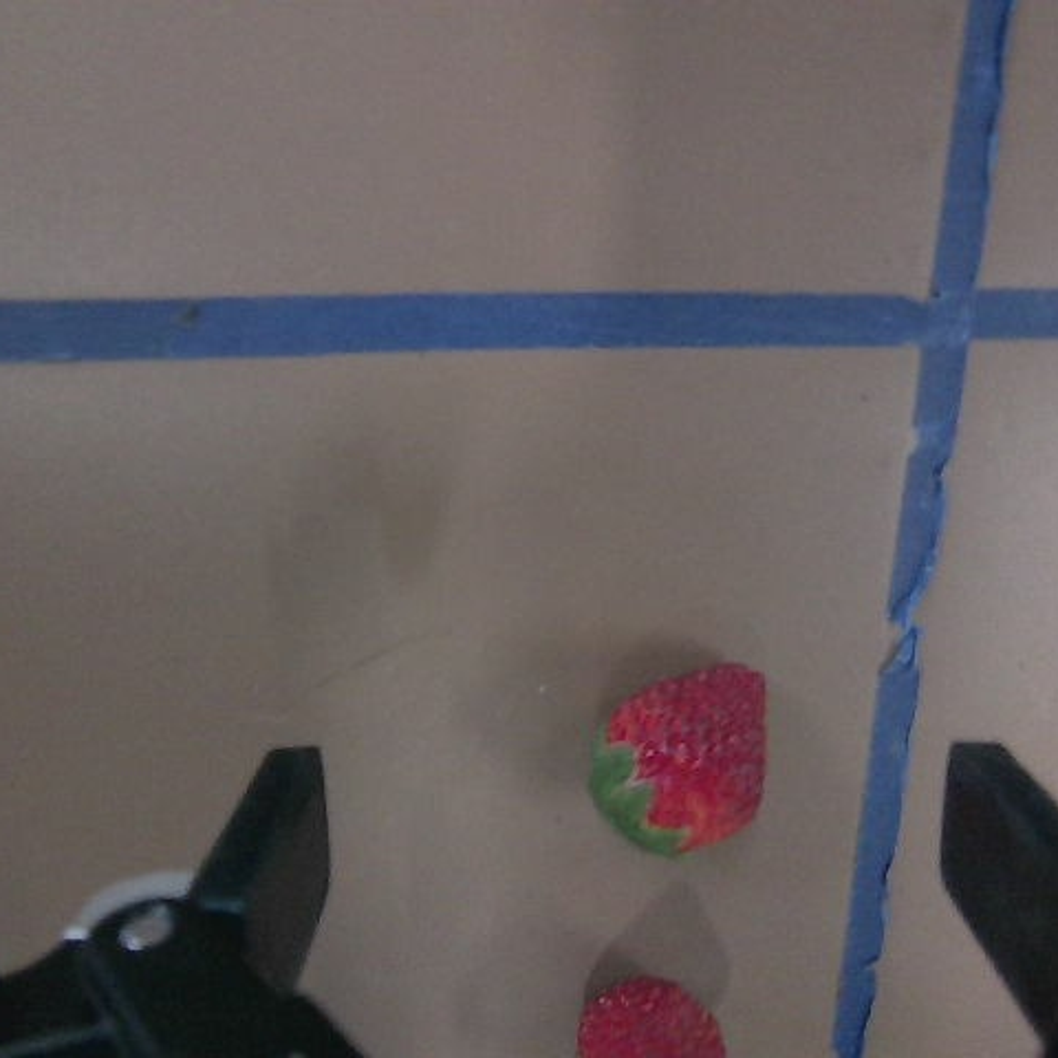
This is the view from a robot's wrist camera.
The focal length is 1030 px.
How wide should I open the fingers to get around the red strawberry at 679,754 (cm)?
Roughly 3.1 centimeters
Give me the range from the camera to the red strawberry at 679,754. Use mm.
Roughly 182 millimeters
